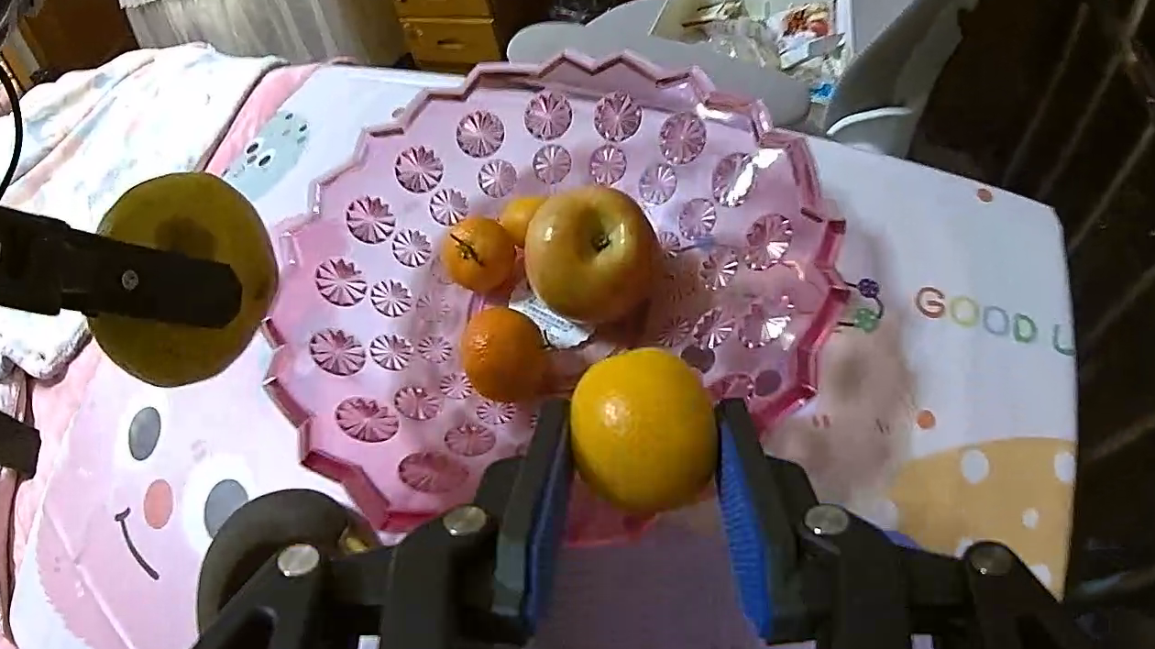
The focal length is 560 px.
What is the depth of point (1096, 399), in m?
0.359
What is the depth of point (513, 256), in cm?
29.0
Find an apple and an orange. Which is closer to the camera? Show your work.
Apple: pixel (592, 254), depth ≈ 25.2 cm
Orange: pixel (643, 432), depth ≈ 10.0 cm
Compare the depths: 10.0 < 25.2
Closer: orange
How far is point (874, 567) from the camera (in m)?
0.065
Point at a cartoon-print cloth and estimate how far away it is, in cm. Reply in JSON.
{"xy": [939, 428], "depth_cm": 24.3}
